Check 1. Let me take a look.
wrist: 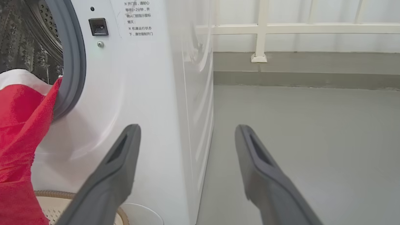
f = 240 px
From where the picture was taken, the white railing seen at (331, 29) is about 112.2 centimeters away.
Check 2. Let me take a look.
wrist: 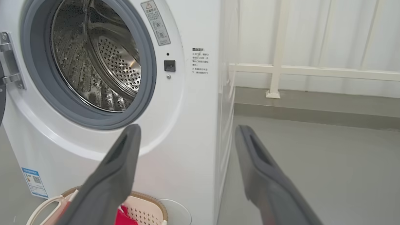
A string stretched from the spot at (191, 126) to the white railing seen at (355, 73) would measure 113.4 centimeters.
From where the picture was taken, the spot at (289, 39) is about 133.9 centimeters away.
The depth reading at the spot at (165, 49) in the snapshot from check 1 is 28.2 centimeters.
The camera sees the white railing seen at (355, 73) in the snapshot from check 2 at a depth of 125.8 centimeters.
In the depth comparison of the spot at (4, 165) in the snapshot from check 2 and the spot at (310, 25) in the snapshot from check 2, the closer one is the spot at (4, 165) in the snapshot from check 2.
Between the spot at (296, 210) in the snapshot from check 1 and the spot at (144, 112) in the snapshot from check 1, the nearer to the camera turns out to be the spot at (296, 210) in the snapshot from check 1.
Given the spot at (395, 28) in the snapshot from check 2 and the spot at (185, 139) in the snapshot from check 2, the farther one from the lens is the spot at (395, 28) in the snapshot from check 2.
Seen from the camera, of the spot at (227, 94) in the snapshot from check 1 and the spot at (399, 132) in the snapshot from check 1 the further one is the spot at (227, 94) in the snapshot from check 1.
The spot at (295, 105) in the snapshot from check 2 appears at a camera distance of 126.7 centimeters.
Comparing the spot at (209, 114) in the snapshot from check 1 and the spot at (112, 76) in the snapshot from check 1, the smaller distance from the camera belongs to the spot at (112, 76) in the snapshot from check 1.
